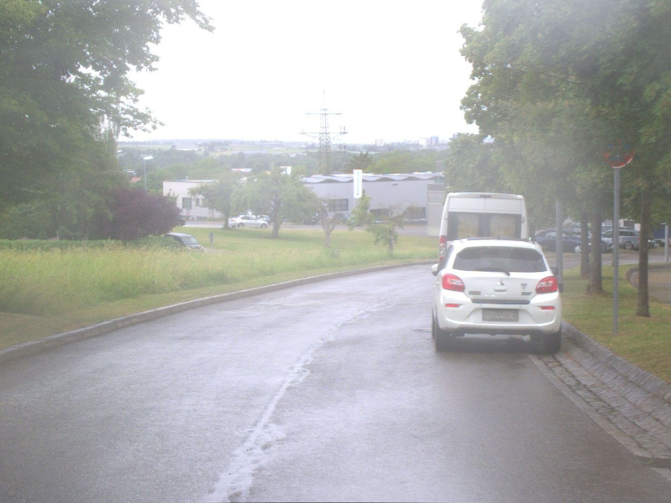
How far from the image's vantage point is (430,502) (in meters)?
8.28

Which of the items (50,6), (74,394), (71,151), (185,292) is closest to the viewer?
(74,394)

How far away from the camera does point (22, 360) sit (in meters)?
16.4

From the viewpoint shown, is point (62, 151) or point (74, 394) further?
point (62, 151)

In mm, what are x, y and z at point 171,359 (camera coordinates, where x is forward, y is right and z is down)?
(16872, -1932, 1261)

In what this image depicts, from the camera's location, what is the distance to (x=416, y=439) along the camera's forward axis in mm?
10866

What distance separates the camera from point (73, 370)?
15.7 m

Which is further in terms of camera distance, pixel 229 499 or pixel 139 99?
pixel 139 99

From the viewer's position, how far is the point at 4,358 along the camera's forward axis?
1593cm

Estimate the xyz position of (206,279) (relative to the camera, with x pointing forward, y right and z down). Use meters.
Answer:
(33.72, -3.02, 0.66)

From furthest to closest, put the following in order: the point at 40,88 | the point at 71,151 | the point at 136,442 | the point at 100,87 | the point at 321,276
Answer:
the point at 321,276, the point at 100,87, the point at 71,151, the point at 40,88, the point at 136,442

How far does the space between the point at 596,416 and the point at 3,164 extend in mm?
9509

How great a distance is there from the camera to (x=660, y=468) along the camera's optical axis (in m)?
9.79

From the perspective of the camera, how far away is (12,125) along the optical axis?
717 inches

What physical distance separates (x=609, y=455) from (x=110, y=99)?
11.2 m

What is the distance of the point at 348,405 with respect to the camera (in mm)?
12938

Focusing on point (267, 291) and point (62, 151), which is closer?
point (62, 151)

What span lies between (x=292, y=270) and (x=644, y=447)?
33.0 meters

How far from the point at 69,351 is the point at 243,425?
722 centimetres

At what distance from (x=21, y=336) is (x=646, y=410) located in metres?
9.07

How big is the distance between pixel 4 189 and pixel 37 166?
0.92 m

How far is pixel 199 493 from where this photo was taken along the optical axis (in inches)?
338

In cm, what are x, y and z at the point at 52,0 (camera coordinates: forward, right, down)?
(1811, -358, -316)
